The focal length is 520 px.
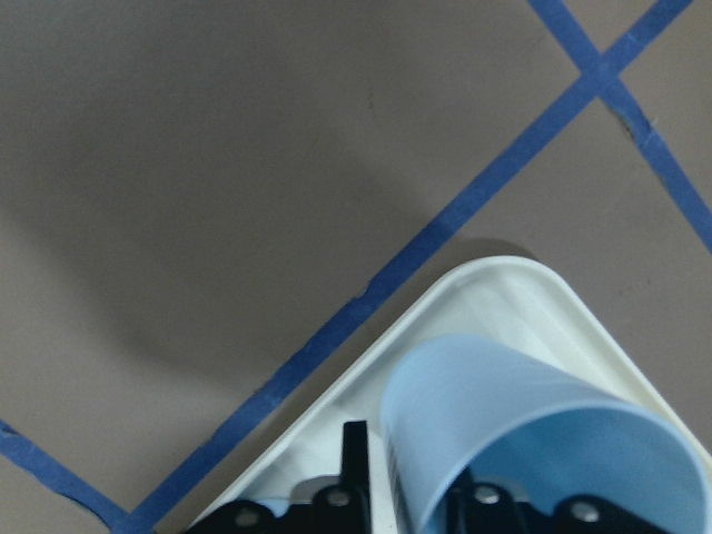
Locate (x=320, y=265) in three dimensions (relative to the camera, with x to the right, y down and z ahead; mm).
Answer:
(-14, -1, 184)

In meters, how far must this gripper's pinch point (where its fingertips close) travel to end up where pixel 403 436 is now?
0.02

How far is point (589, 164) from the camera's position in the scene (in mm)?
196

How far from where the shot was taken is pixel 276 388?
0.19m

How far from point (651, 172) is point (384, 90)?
0.11m

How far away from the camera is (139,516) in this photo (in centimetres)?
18.9

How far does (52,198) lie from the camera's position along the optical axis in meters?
0.17

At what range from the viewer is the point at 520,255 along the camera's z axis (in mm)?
197

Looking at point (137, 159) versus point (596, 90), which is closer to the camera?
point (137, 159)

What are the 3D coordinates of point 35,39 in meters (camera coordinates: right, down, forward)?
(-0.098, -0.070, 0.156)

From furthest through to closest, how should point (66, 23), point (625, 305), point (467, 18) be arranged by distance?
point (625, 305), point (467, 18), point (66, 23)

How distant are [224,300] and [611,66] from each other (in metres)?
0.17

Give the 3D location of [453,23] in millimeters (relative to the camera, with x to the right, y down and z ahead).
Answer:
(32, -84, 177)

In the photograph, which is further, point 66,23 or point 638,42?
point 638,42

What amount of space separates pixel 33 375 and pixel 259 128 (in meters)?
0.11

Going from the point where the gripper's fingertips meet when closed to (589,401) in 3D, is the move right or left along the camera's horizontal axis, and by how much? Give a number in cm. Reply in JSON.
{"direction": "right", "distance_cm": 4.4}

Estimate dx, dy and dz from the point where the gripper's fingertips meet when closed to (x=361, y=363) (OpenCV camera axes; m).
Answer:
(-0.012, -0.024, 0.023)

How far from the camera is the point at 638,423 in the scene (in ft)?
0.44

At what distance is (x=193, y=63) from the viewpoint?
0.17 m

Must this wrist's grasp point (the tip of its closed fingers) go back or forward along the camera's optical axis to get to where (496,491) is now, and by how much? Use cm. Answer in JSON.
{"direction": "back", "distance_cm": 4.6}

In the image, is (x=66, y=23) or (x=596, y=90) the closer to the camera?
(x=66, y=23)

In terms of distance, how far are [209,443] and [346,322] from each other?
0.219 ft

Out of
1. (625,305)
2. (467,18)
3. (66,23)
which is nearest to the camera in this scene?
(66,23)

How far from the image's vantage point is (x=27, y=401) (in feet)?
0.57

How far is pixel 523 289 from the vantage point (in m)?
0.20

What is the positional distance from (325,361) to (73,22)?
0.449 ft

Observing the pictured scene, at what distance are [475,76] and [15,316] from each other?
0.18m
